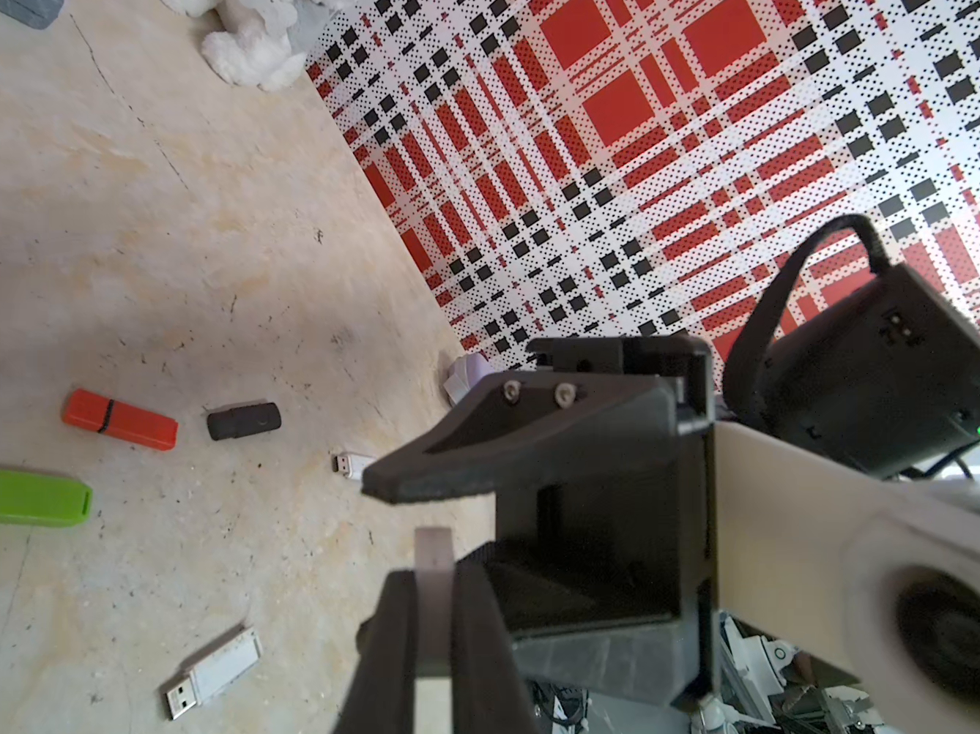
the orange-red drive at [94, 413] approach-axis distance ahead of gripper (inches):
5.8
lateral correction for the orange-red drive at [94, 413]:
left
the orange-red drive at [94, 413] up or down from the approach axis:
down
